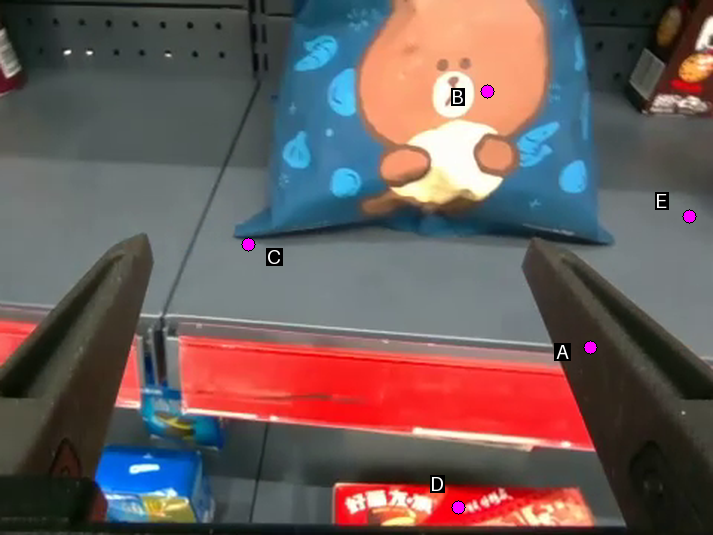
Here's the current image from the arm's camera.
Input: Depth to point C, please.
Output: 26.9 centimetres
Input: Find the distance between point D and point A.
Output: 42.6 centimetres
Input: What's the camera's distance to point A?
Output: 10.1 centimetres
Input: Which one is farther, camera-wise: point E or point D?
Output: point D
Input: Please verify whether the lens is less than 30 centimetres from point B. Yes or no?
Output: yes
